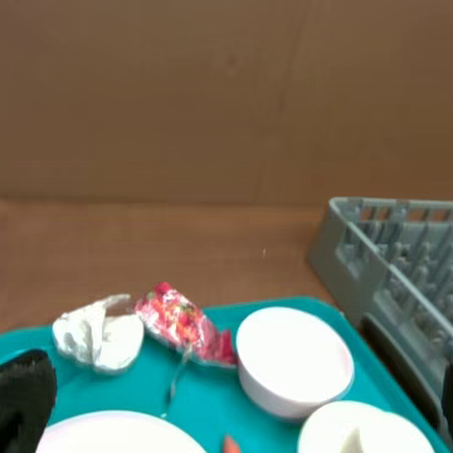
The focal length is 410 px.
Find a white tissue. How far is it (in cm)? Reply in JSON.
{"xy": [96, 339], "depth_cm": 36.6}
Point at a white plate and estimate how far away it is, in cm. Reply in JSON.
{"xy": [105, 432], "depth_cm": 33.0}
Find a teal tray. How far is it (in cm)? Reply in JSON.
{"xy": [214, 410], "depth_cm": 38.8}
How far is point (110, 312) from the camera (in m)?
0.458
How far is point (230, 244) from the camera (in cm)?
64.2
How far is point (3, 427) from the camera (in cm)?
7.7
